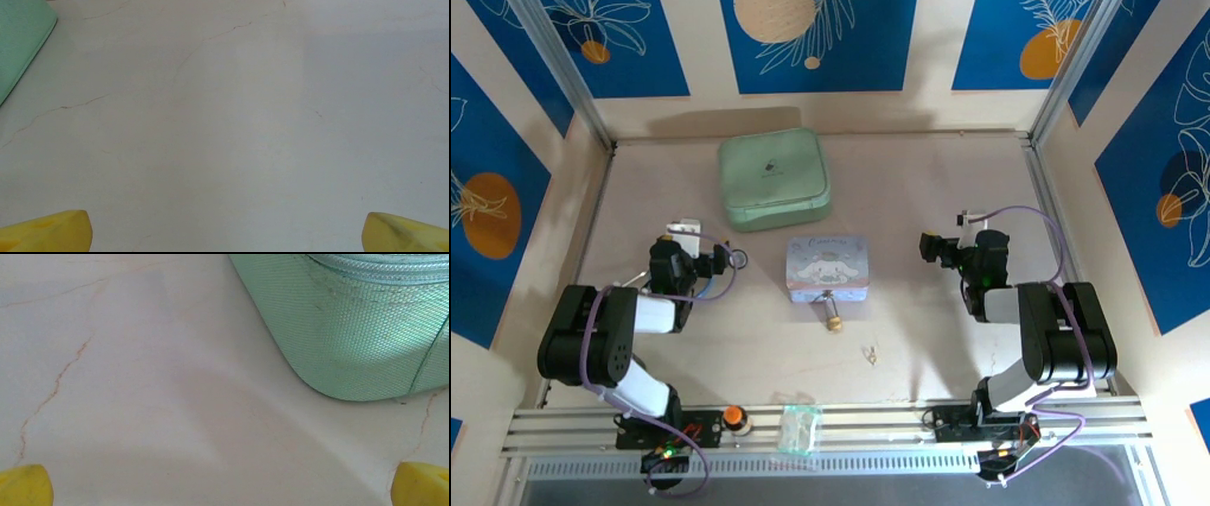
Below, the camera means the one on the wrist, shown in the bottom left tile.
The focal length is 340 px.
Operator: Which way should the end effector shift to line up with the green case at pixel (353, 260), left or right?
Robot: right
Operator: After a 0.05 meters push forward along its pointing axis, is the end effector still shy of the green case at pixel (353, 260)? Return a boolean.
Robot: true
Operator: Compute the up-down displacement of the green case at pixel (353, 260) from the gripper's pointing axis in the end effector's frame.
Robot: up by 0.049 meters
